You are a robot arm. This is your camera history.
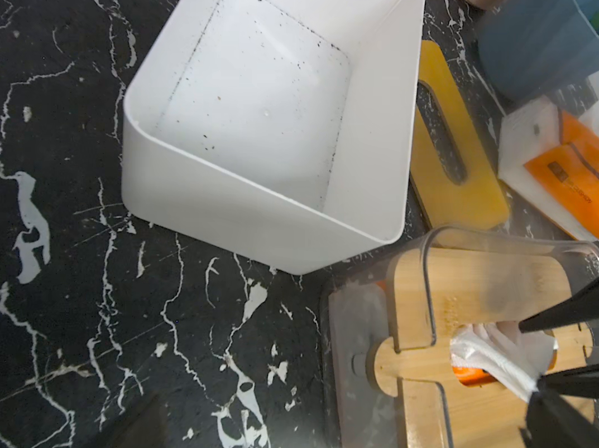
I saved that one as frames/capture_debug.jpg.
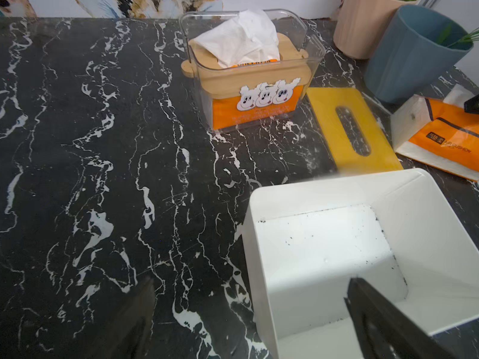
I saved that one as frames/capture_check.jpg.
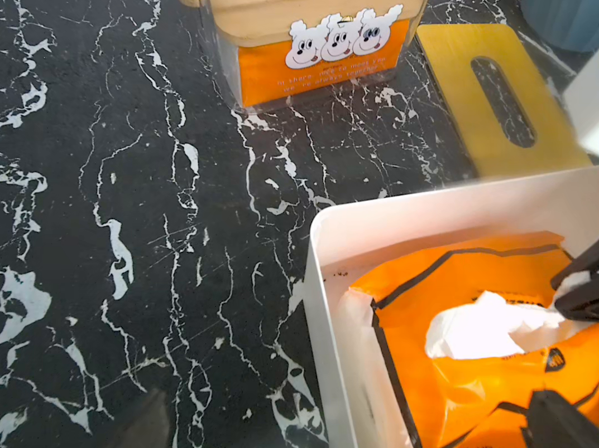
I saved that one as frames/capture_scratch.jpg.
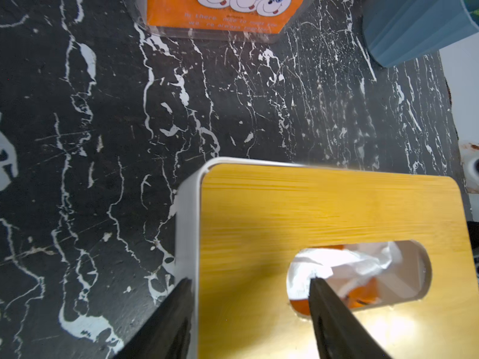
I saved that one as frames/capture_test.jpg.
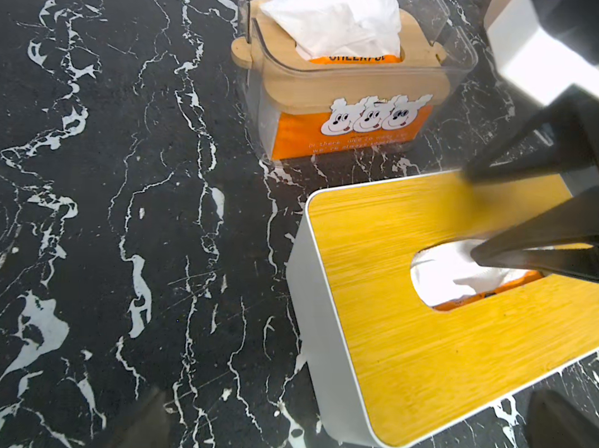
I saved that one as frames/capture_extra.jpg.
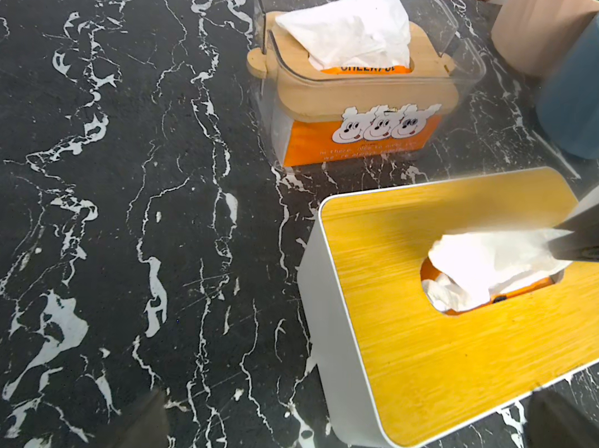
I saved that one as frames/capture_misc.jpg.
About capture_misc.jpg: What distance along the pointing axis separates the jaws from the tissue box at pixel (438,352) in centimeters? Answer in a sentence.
Measured along the approach axis, the fingertips are short of the tissue box at pixel (438,352) by 7.7 cm.

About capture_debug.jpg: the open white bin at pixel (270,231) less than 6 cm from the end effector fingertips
Nope

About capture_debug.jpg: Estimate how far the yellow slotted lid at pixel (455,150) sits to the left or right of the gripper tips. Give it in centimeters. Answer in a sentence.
For the fingers to line up with the yellow slotted lid at pixel (455,150), the hand should shift 10.7 cm to the right.

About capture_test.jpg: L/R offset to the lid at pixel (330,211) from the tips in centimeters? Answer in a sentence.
Measured sideways from the fingers, the position of the lid at pixel (330,211) is 4.7 cm to the right.

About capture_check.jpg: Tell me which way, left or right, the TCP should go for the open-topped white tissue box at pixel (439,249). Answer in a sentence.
The open-topped white tissue box at pixel (439,249) lies to the gripper's right.

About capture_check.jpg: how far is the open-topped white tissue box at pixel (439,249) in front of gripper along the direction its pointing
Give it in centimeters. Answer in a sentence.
The forward distance from the fingertips along the gripper's pointing direction to the open-topped white tissue box at pixel (439,249) is 9.7 cm.

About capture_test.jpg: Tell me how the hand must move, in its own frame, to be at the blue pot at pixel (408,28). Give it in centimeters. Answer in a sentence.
To touch the blue pot at pixel (408,28), the robot must shift its gripper 22.6 cm to the right, 13.6 cm up and 29.0 cm forward.

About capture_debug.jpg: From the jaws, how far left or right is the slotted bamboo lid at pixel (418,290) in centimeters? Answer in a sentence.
The sideways correction needed to align the end effector with the slotted bamboo lid at pixel (418,290) is 3.3 cm to the right.

